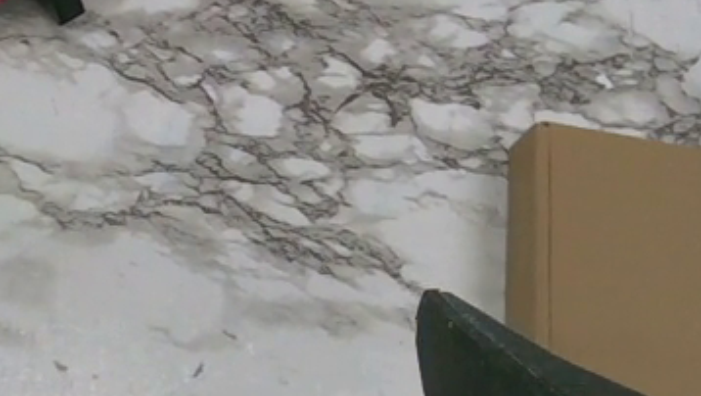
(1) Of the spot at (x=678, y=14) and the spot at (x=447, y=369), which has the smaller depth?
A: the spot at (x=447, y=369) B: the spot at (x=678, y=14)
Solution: A
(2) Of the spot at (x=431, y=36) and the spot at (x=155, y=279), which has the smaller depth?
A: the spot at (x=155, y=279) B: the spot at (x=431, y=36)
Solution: A
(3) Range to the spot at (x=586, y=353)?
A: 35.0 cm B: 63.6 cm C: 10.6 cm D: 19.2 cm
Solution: A
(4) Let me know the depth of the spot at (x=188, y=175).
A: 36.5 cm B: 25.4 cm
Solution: A
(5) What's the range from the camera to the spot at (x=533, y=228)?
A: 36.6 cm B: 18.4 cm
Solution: A
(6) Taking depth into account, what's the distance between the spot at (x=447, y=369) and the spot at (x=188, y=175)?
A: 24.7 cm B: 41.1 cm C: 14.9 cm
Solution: A
